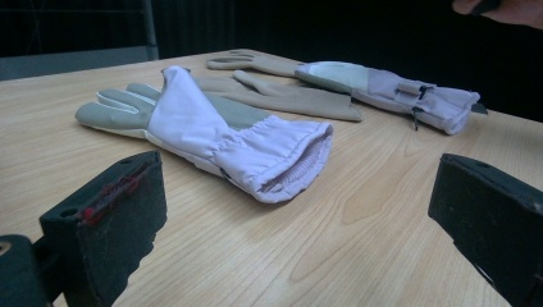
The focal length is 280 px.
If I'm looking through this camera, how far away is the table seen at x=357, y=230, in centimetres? It's roughly 17.9 centimetres from the lens.
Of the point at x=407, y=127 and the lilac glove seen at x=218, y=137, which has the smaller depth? Going with the lilac glove seen at x=218, y=137.
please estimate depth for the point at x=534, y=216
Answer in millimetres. About 61 millimetres.
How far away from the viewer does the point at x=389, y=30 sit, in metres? Close to 0.555 metres.
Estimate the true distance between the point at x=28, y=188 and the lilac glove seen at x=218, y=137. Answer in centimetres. My estimate is 13.7 centimetres.
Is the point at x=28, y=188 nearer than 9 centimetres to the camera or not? No.
